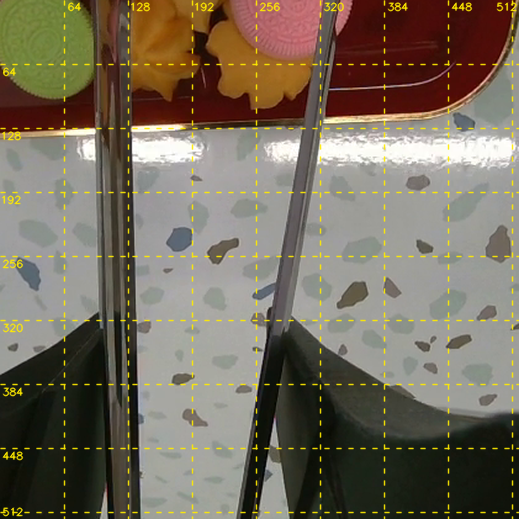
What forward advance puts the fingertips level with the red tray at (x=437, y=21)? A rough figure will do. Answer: 10 centimeters
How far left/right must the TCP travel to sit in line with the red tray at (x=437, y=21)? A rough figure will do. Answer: right by 9 centimeters
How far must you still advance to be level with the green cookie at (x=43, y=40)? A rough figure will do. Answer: 11 centimeters
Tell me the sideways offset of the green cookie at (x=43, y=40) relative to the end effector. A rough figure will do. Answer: left by 6 centimeters
